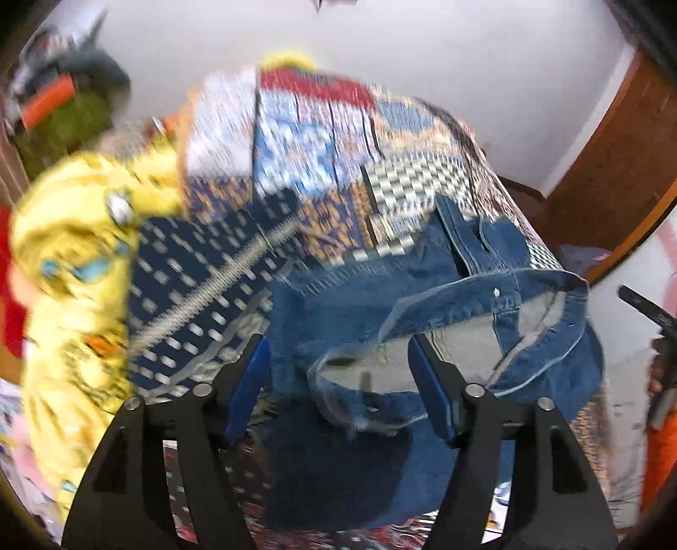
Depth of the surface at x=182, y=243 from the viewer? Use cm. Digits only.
26.2
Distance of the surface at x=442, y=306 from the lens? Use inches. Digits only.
9.4
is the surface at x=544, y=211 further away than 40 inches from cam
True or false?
True.
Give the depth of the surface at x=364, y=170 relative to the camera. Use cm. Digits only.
39.0
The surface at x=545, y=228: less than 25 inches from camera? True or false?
False.
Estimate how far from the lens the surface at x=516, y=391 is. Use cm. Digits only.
20.7
